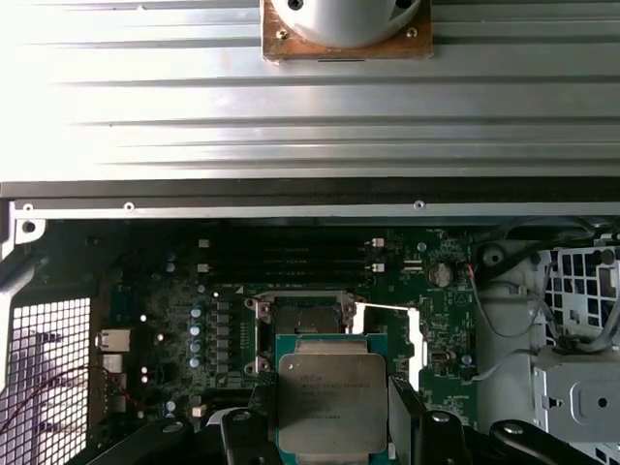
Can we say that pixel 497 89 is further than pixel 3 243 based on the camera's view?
Yes

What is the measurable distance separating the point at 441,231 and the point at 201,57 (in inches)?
10.92

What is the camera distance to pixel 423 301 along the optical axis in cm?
32.4

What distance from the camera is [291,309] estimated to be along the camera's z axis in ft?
1.05

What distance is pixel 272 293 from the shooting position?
1.066ft

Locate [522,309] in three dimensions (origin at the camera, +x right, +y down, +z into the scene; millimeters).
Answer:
(188, 64, 337)

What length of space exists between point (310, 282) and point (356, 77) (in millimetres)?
197

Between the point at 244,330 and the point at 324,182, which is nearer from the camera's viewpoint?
the point at 324,182

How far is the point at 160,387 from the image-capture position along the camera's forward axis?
0.32 meters

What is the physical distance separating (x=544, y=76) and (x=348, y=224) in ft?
0.78

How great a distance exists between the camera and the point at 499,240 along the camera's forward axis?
13.51 inches

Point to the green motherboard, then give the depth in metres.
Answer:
[165,320], 0.326 metres

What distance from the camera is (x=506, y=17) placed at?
1.189 feet

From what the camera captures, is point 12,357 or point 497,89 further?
point 497,89

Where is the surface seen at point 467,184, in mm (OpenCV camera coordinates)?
(74, -25, 179)

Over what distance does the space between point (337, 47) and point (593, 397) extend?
0.34 meters

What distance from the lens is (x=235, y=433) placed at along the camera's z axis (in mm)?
99

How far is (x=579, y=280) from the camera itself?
282 millimetres
